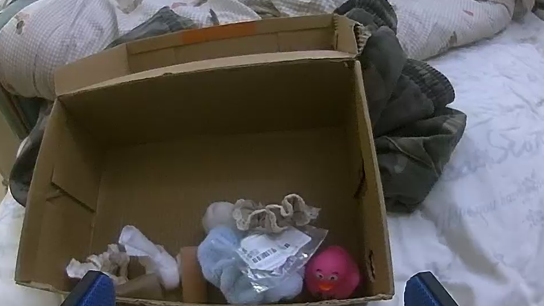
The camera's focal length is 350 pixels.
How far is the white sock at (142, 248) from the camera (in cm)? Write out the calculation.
Physical size ≈ 6.7 cm
Edges: (121, 229), (179, 281)
Apparent size = √((179 - 121)² + (281 - 229)²) = 78 px
Distance from the camera = focal length · physical size / apparent size = 350 · 6.7 / 78 = 30.1 cm
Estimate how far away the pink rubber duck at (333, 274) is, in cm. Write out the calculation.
Physical size ≈ 4.1 cm
Edges: (333, 245), (333, 299)
Apparent size = 299 - 245 = 54 px
Distance from the camera = focal length · physical size / apparent size = 350 · 4.1 / 54 = 26.6 cm
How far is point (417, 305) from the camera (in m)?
0.095
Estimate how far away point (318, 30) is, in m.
0.408
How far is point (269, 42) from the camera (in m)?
0.420
